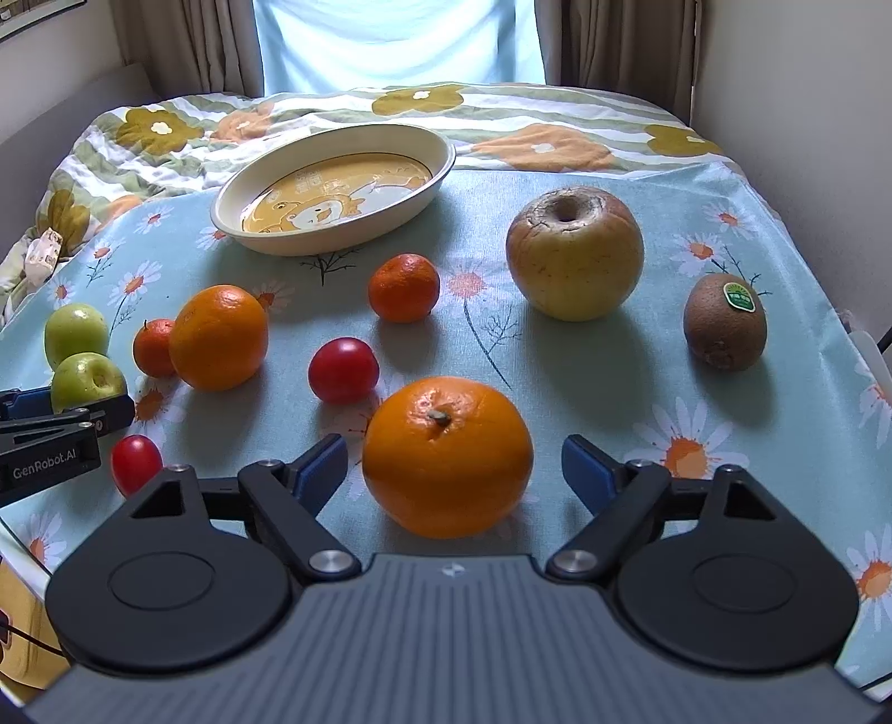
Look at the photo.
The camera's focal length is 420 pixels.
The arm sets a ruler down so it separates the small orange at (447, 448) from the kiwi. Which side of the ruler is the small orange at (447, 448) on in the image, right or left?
Left
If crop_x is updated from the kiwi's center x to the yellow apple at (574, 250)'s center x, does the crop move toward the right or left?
Left
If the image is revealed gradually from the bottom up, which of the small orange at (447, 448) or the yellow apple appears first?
The small orange
